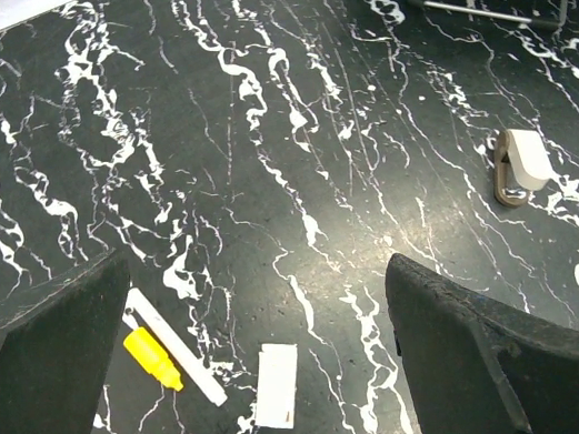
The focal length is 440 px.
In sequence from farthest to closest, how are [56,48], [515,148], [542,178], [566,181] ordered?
[56,48] > [566,181] > [515,148] > [542,178]

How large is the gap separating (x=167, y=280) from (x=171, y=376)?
0.082 m

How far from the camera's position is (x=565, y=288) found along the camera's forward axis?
14.81 inches

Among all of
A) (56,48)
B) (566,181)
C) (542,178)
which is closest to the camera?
(542,178)

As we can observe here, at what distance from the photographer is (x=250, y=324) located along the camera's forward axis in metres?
0.371

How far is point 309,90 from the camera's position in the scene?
432mm

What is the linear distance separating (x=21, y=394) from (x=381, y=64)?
1.403 feet

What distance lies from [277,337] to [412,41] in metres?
0.320

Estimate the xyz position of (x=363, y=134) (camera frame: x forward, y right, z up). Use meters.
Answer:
(0.417, 0.070, 0.078)

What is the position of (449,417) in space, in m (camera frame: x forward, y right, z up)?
(0.101, 0.036, -0.046)

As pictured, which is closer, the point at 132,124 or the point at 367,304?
the point at 367,304

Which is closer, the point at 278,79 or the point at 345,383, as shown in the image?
the point at 345,383

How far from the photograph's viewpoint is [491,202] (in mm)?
398

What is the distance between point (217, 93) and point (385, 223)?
0.207 metres

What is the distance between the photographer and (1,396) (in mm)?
75

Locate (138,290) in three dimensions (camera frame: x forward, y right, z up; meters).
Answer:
(0.377, -0.133, -0.065)

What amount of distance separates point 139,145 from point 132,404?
235mm

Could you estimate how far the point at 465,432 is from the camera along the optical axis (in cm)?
9.4

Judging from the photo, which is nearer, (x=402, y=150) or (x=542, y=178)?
(x=542, y=178)

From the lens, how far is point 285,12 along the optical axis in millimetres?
458

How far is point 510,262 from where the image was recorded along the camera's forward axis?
38.3cm

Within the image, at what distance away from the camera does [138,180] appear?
40.8cm

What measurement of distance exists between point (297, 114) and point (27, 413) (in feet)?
1.223
